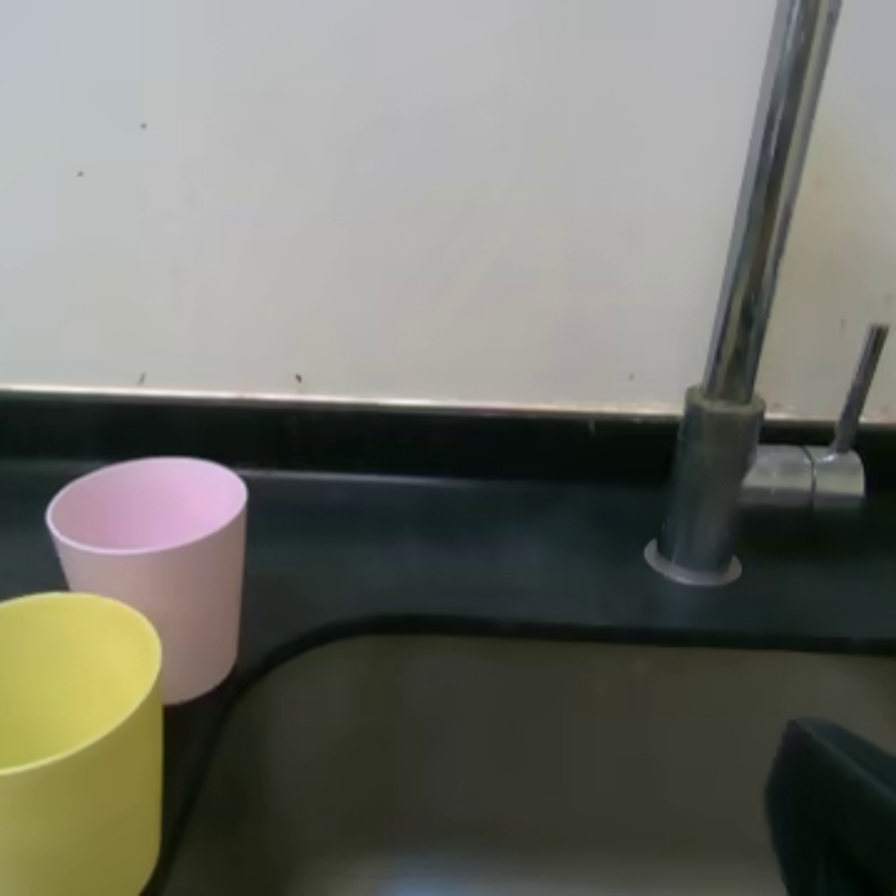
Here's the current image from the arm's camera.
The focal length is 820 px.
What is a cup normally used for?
A cup is normally used for holding drinks.

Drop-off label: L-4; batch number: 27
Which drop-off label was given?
L-4

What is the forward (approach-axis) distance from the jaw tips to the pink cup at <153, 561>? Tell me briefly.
6.7 inches forward.

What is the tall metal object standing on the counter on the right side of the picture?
A tap

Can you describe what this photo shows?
The photo shows a sink set into a dark countertop, with a metal tap behind it and a pale wall with a few small marks. A yellow cup and a pink cup stand to the left of the sink. A dark object, probably part of the gripper, pokes in at the lower right.

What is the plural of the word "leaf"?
The plural of "leaf" is "leaves".

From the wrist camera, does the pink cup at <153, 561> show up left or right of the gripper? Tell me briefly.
It's left for the pink cup at <153, 561>.

